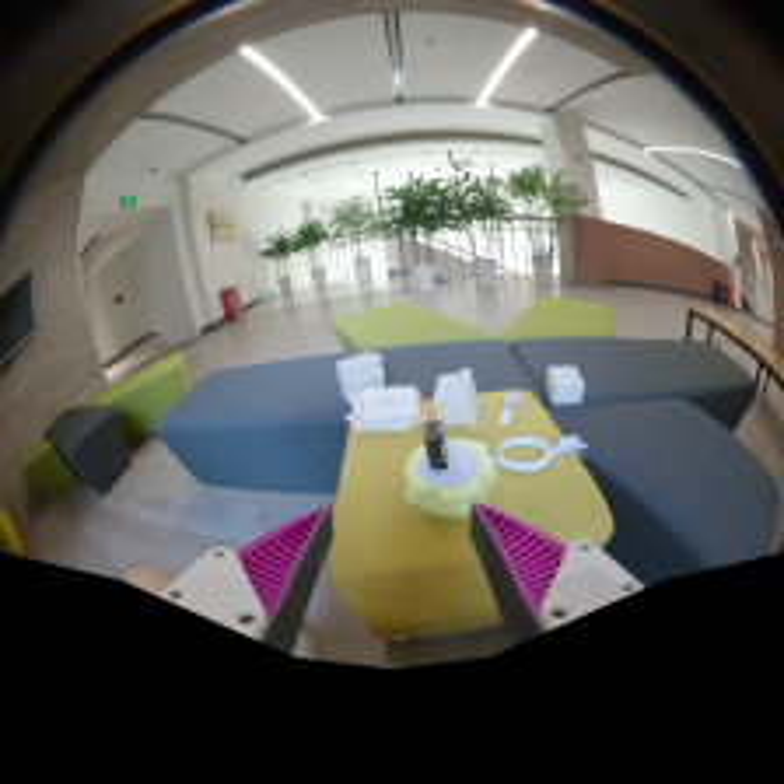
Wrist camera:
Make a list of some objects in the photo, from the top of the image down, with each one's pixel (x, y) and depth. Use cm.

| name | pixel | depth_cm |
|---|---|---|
| potted plant | [547, 201] | 326.2 |
| potted plant | [477, 201] | 323.0 |
| potted plant | [418, 208] | 332.9 |
| potted plant | [355, 222] | 523.9 |
| potted plant | [309, 236] | 537.4 |
| potted plant | [278, 250] | 551.9 |
| green ottoman | [551, 316] | 128.3 |
| green ottoman | [400, 323] | 141.3 |
| white tissue pack | [355, 372] | 77.9 |
| white box | [565, 383] | 64.2 |
| white box | [456, 397] | 55.2 |
| green ottoman | [145, 397] | 139.0 |
| white tissue pack | [397, 407] | 60.4 |
| white coiled cable | [568, 446] | 45.2 |
| wooden table | [407, 572] | 33.3 |

